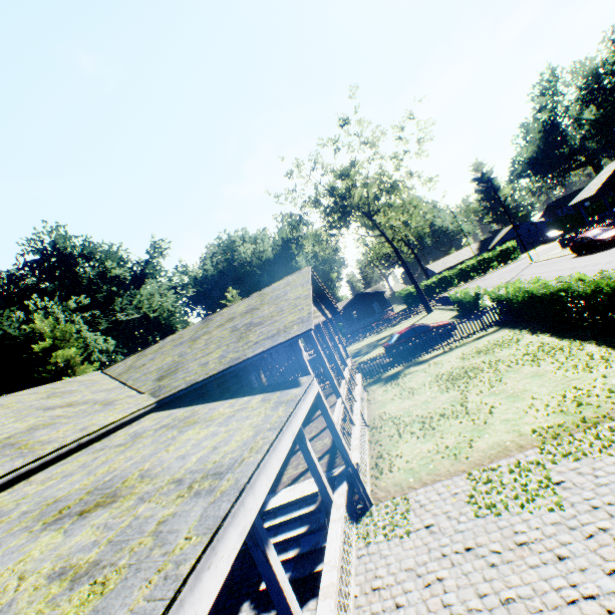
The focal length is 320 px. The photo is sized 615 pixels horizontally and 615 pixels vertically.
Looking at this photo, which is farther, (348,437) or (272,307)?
(272,307)

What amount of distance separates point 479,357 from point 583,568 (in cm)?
1112

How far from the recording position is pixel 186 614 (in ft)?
6.46

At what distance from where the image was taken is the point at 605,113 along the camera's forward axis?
2366 inches

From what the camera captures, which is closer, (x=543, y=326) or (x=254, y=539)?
(x=254, y=539)

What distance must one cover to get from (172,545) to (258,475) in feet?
4.01

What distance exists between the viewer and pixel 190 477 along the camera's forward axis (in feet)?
11.3

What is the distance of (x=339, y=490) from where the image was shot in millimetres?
7198

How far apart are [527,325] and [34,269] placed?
50333 mm

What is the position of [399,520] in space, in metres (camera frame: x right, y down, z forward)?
(1.96, 4.53, 6.87)

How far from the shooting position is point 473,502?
6.39 metres

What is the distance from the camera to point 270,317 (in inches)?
371

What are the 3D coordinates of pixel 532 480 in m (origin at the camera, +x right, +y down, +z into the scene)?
(4.37, 3.36, 6.31)

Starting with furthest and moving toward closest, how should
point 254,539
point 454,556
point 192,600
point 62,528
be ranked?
point 454,556, point 254,539, point 62,528, point 192,600

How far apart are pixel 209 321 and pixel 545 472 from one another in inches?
438

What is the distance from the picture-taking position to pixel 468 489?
6.86 meters

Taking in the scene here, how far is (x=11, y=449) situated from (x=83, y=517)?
371cm

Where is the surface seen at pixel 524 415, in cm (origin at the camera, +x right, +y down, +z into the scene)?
(572, 286, 855)

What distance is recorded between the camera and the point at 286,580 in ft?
13.3

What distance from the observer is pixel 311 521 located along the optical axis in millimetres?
7002

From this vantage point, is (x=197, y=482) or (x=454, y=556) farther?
(x=454, y=556)

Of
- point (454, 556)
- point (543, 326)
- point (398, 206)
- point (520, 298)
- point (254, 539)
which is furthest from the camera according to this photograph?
point (398, 206)

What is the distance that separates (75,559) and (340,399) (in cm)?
816
